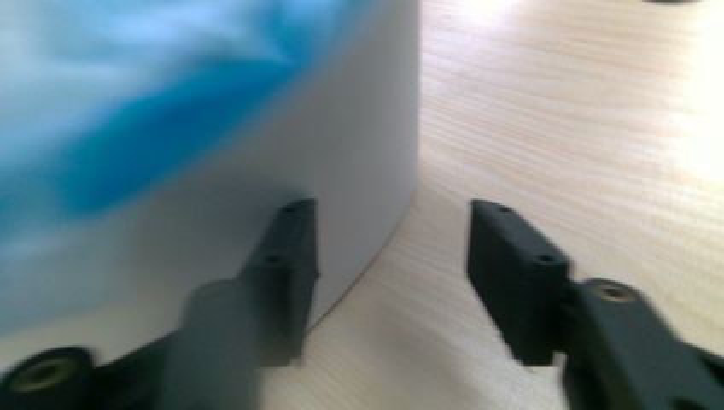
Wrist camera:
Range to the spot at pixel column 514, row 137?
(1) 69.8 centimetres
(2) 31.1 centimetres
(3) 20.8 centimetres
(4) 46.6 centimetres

3

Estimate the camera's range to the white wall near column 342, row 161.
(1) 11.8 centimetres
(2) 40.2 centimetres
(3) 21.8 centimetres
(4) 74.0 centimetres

1

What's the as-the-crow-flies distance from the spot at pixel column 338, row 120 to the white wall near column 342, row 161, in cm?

1.6 centimetres

